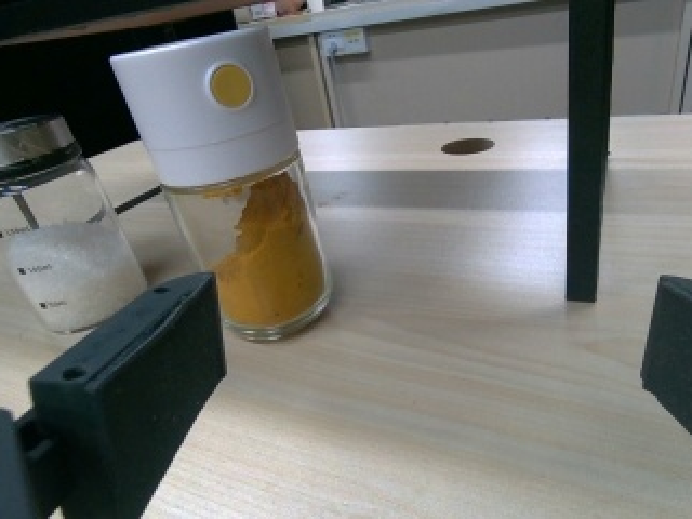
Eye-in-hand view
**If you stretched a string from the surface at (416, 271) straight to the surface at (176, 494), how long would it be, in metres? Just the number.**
0.134

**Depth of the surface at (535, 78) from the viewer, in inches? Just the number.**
51.9

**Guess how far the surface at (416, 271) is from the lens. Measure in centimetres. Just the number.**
22.5

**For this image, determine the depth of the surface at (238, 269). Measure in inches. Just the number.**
7.2

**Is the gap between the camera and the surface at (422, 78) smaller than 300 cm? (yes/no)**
yes

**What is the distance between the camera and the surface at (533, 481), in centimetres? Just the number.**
12.3

